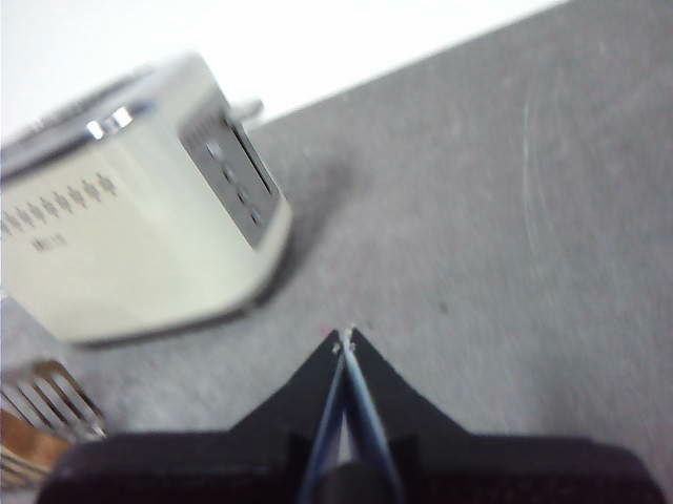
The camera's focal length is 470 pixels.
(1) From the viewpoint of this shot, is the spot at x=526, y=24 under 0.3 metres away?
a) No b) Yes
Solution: a
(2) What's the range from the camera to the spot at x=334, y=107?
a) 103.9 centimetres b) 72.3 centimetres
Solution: b
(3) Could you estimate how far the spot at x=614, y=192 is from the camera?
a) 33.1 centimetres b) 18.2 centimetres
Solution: a
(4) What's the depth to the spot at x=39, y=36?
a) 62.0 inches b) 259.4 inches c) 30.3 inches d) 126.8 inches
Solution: c
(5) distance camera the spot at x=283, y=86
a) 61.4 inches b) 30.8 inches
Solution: b
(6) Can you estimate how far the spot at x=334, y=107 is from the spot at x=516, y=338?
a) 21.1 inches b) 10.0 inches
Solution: a
